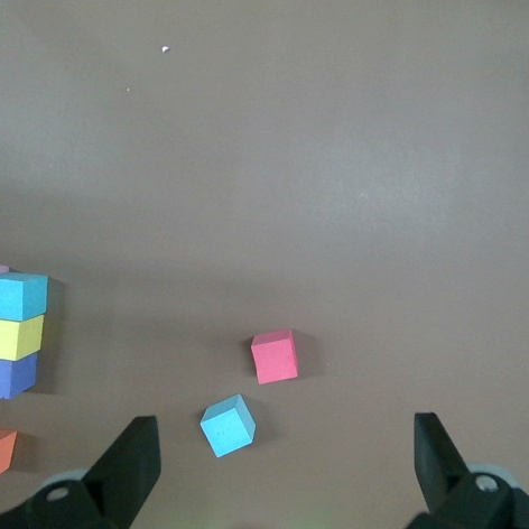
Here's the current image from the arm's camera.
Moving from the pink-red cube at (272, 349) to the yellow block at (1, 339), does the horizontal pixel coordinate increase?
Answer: No
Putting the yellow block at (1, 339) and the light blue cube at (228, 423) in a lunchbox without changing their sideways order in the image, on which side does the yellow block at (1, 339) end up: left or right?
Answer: Left
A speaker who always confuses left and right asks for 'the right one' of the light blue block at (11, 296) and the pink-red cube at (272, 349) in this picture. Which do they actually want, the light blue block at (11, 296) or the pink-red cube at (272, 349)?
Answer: The light blue block
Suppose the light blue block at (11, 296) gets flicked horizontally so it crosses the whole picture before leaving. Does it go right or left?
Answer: Right
